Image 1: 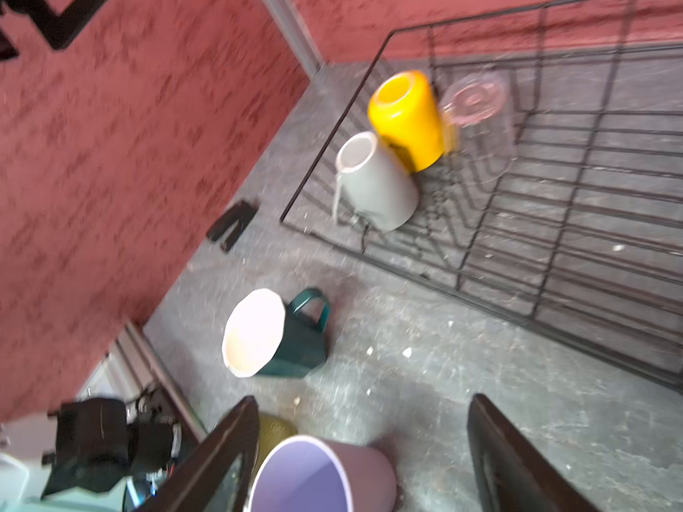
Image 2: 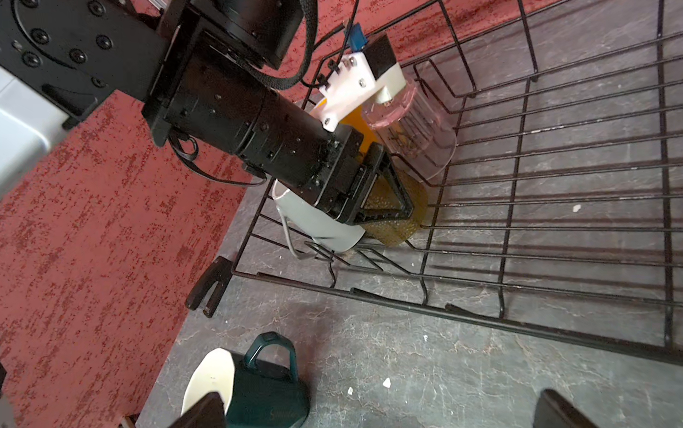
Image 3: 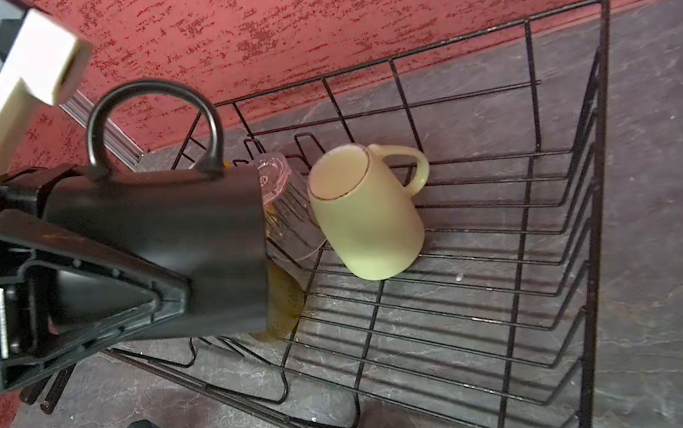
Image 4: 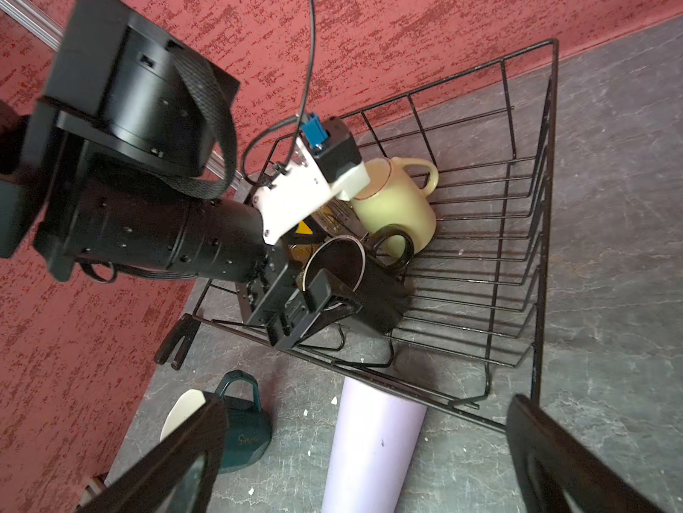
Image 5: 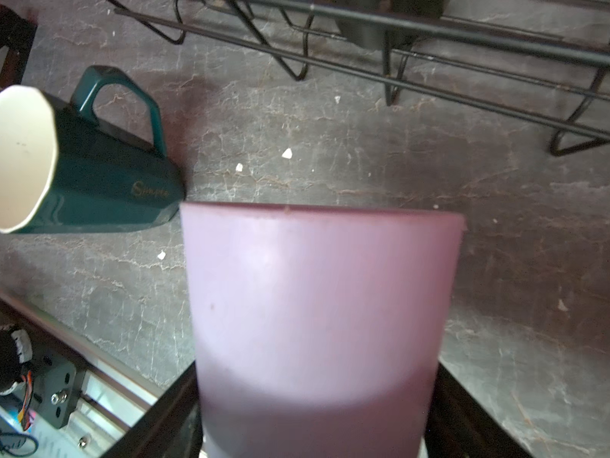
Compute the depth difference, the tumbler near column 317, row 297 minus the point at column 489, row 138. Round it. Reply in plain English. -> -13 centimeters.
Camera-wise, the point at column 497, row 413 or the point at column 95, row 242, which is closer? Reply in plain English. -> The point at column 497, row 413, by the look of it.
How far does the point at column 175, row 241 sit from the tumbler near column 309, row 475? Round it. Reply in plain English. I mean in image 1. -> Close to 57 centimeters.
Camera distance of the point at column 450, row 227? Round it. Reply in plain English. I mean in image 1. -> Roughly 37 centimeters from the viewpoint.
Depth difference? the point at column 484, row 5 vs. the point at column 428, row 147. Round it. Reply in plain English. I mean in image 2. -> The point at column 484, row 5 is 12 centimeters farther back.
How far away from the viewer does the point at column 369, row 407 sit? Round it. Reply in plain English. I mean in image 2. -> Maybe 32 centimeters.
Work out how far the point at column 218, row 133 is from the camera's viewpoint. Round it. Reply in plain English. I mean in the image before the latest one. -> 16 centimeters.
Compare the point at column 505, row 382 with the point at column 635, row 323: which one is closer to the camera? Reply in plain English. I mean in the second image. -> The point at column 635, row 323, by the look of it.
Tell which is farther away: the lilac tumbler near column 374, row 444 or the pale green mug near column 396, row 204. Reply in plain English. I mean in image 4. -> The pale green mug is further away.
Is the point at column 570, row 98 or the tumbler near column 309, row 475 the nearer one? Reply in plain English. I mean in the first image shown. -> The tumbler near column 309, row 475 is closer.
